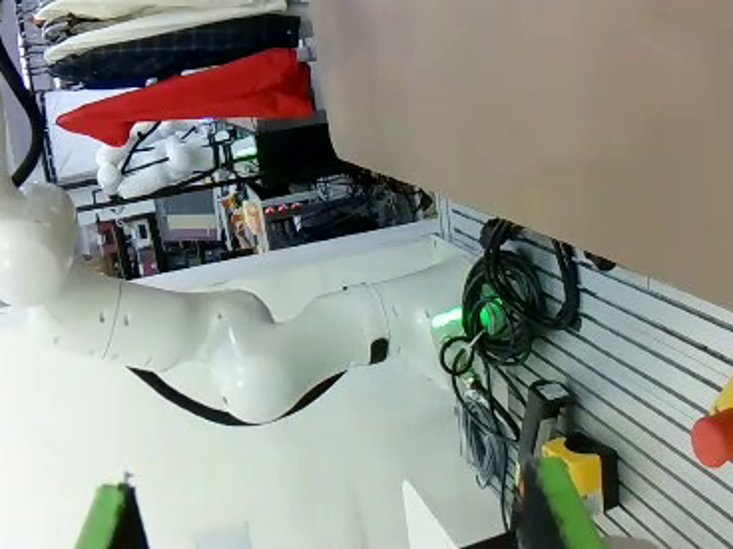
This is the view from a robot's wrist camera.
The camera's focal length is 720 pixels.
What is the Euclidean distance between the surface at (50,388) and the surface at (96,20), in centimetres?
~105.0 cm

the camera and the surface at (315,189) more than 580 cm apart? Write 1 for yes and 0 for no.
0

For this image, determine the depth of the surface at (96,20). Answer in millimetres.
~1873 mm

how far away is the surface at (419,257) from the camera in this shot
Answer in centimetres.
~220.1 cm

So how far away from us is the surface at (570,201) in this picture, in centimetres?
~50.4 cm

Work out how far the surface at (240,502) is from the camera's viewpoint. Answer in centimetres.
~200.0 cm

